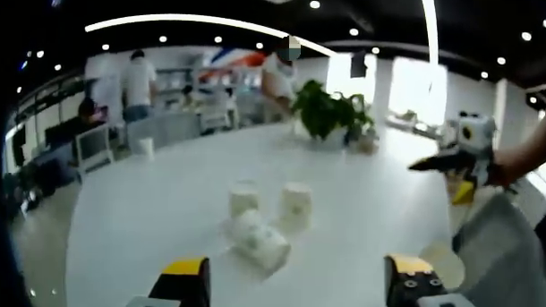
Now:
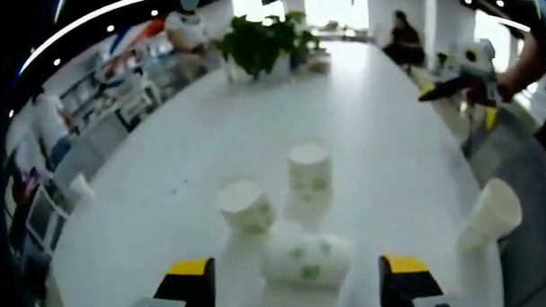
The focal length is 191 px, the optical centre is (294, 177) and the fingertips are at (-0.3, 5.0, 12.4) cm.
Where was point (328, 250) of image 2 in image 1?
[269, 236]
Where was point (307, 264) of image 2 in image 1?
[253, 236]
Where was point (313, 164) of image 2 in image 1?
[295, 192]
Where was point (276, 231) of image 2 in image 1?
[249, 213]
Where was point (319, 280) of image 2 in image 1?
[258, 254]
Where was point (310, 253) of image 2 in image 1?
[259, 232]
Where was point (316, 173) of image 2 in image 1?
[296, 200]
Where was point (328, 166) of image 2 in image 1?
[307, 200]
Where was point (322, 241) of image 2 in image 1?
[269, 230]
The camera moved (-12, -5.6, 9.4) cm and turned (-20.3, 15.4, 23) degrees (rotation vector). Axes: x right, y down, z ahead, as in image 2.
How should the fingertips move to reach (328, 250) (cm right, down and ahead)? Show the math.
Same point in image 1: (269, 236)
Lens distortion: small
Without the rotation = (269, 236) rotated by (20.3, -15.4, -23) degrees = (230, 185)
Disparity in x = 230 - 328 = -98 px
Pixels from centre = 230 - 294 = -64 px
Depth = (focal length * move right - pixels from centre * move ahead) / disparity = (191 * (-12) - (-64) * 9.4) / (-98) = (-2292 - (-601.6)) / (-98) = -1690.4 / (-98) = 17.2 cm
Right of the camera ~ 3.3 cm
Down from the camera ~ 7.0 cm
From the fingertips = (right, down, depth) - fingertips = (3.3, 7.0, 17.2) - (-0.3, 5.0, 12.4) = (3.6, 2.0, 4.8) cm
Would the fingertips close on that exact spot? no
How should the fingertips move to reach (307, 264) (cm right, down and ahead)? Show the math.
Same point in image 1: (253, 236)
Lens distortion: small
Without the rotation = (253, 236) rotated by (20.3, -15.4, -23) degrees = (214, 192)
Disparity in x = 214 - 307 = -93 px
Pixels from centre = 214 - 294 = -80 px
Depth = (focal length * move right - pixels from centre * move ahead) / disparity = (191 * (-12) - (-80) * 9.4) / (-93) = (-2292 - (-752)) / (-93) = -1540 / (-93) = 16.6 cm
Right of the camera ~ 1.2 cm
Down from the camera ~ 8.1 cm
From the fingertips = (right, down, depth) - fingertips = (1.2, 8.1, 16.6) - (-0.3, 5.0, 12.4) = (1.5, 3.1, 4.2) cm
Would the fingertips close on that exact spot? no
